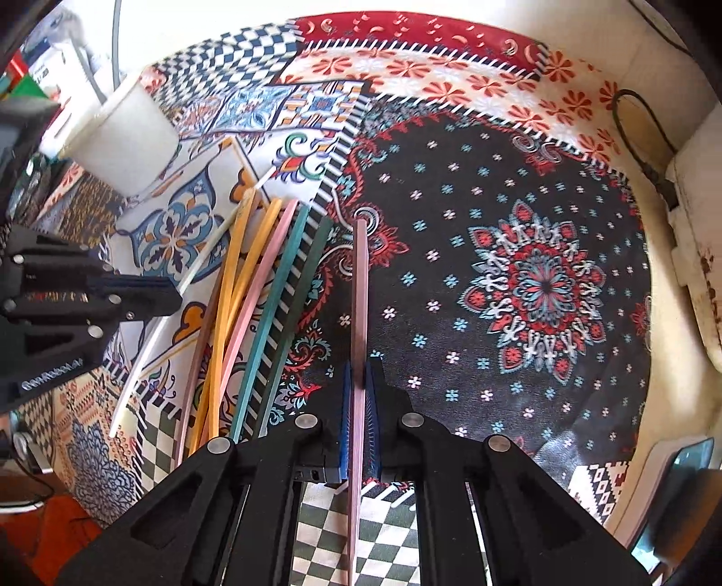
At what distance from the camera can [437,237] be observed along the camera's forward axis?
14.5cm

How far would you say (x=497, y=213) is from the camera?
0.145 metres

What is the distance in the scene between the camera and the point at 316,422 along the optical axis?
0.077 metres

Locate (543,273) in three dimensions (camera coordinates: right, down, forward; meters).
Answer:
(0.110, -0.014, 0.133)

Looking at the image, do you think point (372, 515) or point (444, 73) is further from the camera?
point (444, 73)

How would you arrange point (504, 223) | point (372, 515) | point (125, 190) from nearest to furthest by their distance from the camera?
point (372, 515)
point (504, 223)
point (125, 190)

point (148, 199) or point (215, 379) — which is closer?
point (215, 379)

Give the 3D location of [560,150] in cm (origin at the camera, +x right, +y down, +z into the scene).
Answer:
(16.5, -11.7, 15.2)

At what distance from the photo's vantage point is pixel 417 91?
0.177m

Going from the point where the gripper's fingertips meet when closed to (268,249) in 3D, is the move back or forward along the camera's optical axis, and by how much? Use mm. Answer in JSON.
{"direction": "forward", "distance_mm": 18}

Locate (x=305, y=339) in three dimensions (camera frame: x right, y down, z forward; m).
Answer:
(-0.024, 0.021, 0.139)

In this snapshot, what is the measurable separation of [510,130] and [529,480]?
0.717ft

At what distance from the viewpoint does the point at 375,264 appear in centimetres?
14.5

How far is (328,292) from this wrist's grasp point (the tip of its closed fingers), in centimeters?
4.4

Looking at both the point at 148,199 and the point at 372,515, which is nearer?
the point at 372,515

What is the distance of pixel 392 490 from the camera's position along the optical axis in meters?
0.115

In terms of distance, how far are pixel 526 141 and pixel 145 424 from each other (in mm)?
340

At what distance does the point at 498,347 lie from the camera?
5.00 inches

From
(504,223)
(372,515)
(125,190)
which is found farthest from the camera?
(125,190)

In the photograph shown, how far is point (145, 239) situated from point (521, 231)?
26.4cm

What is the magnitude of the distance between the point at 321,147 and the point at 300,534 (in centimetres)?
24.3

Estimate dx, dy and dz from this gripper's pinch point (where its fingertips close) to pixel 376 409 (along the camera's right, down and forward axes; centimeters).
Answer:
(0.7, 0.0, -4.3)

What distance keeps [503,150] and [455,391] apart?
163 mm

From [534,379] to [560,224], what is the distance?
10.0 centimetres

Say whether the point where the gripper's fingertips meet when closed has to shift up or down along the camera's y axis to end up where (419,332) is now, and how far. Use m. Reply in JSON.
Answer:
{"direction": "up", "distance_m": 0.019}

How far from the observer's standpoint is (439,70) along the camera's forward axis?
0.601ft

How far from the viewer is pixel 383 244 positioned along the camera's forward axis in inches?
5.78
